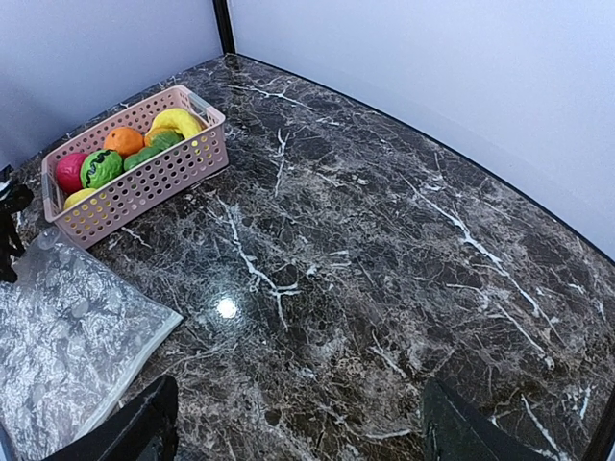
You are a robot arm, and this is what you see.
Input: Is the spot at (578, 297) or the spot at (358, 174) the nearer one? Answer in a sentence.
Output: Looking at the spot at (578, 297) and the spot at (358, 174), what sits nearer the lens is the spot at (578, 297).
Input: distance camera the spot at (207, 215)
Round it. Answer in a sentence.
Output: The spot at (207, 215) lies at roughly 44 cm from the camera.
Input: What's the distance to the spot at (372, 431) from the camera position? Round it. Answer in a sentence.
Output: The spot at (372, 431) is at a depth of 26 cm.
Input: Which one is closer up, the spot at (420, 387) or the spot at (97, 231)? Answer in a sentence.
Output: Checking the spot at (420, 387) against the spot at (97, 231), the one with less depth is the spot at (420, 387).
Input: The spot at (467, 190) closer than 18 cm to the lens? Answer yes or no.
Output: No
